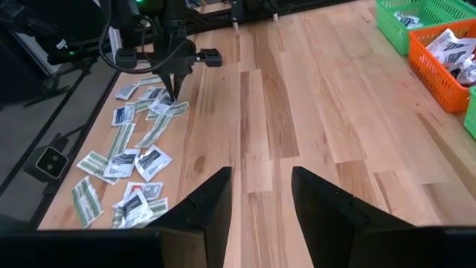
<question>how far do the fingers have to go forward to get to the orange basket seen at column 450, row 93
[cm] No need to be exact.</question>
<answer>22 cm</answer>
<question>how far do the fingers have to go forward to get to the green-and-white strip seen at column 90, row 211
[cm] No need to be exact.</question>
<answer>20 cm</answer>
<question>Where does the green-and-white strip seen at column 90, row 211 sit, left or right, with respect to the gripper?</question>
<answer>Left</answer>
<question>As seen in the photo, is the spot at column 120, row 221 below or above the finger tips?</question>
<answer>Below</answer>
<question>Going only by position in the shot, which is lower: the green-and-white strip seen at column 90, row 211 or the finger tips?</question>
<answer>The green-and-white strip seen at column 90, row 211</answer>
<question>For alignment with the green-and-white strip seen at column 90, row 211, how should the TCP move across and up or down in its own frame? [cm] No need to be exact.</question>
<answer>24 cm to the left and 18 cm down</answer>
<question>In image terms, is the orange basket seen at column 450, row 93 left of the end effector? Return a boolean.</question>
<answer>False</answer>
